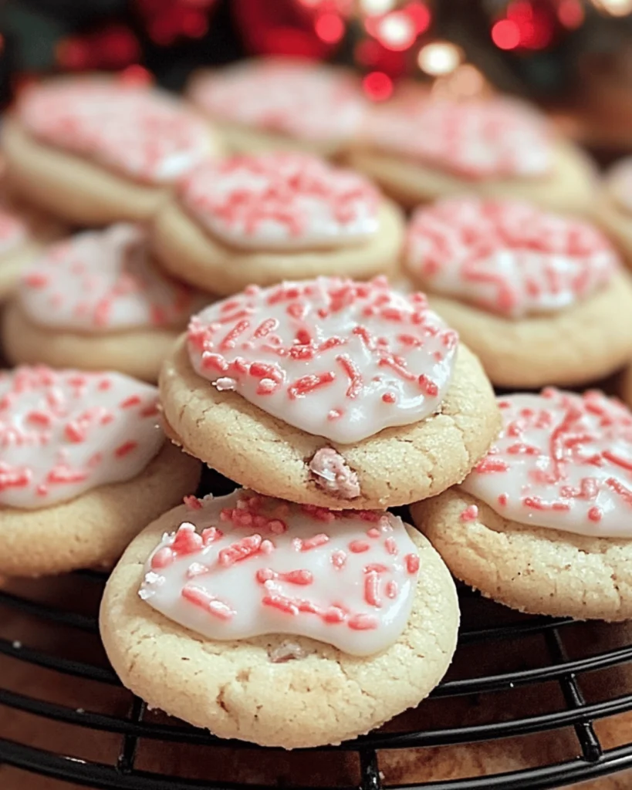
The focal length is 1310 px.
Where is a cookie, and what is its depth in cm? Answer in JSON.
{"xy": [280, 620], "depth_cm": 23.0}
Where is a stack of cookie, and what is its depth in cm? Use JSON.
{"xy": [306, 518], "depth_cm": 24.7}
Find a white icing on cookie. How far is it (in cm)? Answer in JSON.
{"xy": [286, 573], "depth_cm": 23.6}
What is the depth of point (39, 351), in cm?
32.4
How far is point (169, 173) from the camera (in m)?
0.367
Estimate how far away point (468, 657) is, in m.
0.262
